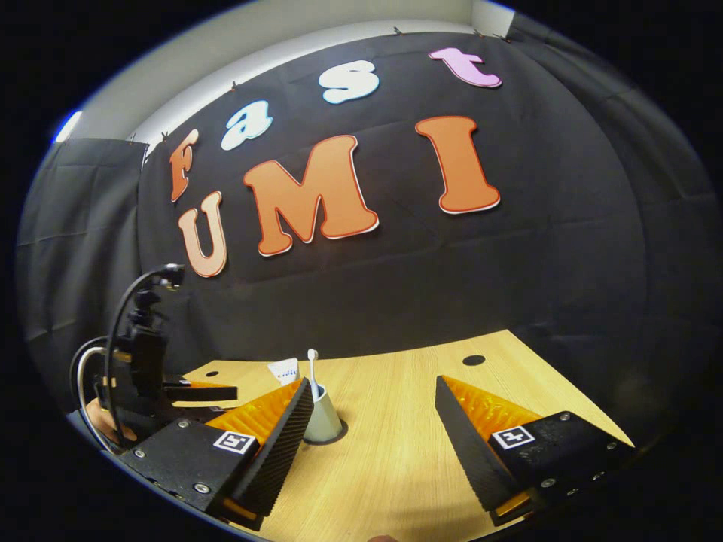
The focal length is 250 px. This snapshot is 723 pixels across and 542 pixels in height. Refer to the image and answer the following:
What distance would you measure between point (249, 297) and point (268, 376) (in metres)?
0.290

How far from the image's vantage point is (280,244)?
25.68 inches

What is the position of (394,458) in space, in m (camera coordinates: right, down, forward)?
(0.041, 0.282, 0.224)

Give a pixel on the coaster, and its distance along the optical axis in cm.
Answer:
(337, 437), 29.5 cm

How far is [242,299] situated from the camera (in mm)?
731

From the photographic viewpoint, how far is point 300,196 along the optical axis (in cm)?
61.0

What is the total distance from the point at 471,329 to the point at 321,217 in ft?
1.705

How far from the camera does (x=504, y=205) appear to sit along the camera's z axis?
1.641 ft

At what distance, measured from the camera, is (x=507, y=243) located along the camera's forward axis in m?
0.517

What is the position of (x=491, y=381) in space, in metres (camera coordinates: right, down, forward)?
(0.244, 0.235, 0.363)

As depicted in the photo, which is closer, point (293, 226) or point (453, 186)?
point (453, 186)

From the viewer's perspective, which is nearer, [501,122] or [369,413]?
[369,413]

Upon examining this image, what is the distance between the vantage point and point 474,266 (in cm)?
54.9

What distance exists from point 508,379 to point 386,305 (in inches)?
14.46

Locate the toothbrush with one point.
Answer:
(312, 358)

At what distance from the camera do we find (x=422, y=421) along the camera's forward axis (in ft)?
0.994

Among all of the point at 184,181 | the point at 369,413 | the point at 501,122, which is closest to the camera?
the point at 369,413

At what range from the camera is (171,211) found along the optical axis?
0.771m

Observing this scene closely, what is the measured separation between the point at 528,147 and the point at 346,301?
70.5cm
